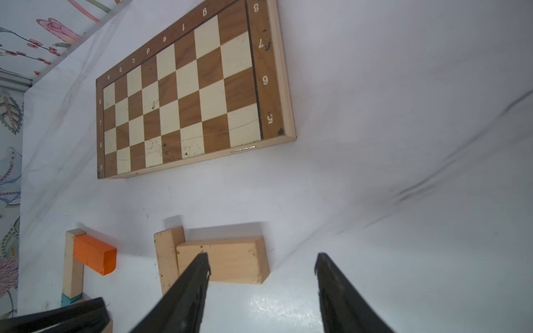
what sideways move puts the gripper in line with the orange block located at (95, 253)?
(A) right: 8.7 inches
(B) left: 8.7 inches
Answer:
(B) left: 8.7 inches
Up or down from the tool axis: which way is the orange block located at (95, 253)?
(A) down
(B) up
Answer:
(A) down
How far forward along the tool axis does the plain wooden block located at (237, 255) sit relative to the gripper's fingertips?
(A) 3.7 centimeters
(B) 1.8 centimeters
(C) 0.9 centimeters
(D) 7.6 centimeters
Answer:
(A) 3.7 centimeters
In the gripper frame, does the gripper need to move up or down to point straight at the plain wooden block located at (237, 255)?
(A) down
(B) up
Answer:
(A) down
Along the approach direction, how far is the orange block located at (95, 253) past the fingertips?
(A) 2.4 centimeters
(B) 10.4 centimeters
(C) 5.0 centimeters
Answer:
(B) 10.4 centimeters
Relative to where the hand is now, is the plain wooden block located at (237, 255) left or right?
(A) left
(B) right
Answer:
(A) left
